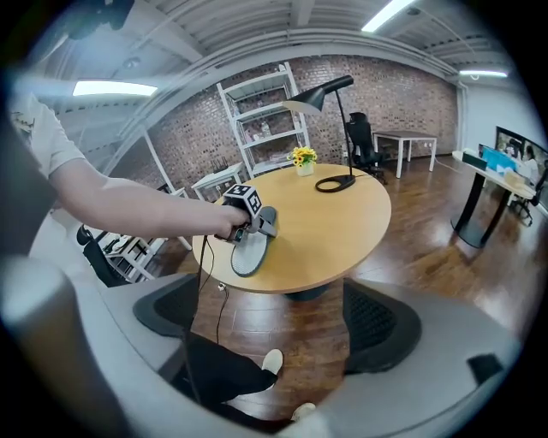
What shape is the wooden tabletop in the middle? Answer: Round
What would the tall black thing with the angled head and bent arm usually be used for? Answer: Lighting up a work area
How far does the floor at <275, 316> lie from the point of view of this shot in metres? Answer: Around 0.941 metres.
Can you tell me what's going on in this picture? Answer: In a fisheye view of a brick-walled workspace, a person reaches out with a hand-held device over a flat, rounded grey and white item on a wooden table.
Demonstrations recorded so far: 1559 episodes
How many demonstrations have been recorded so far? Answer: 1559 episodes
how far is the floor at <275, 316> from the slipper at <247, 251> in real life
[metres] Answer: Around 0.913 metres.
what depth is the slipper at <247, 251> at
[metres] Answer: Around 0.437 metres.
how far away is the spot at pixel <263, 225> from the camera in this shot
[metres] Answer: Around 0.391 metres.
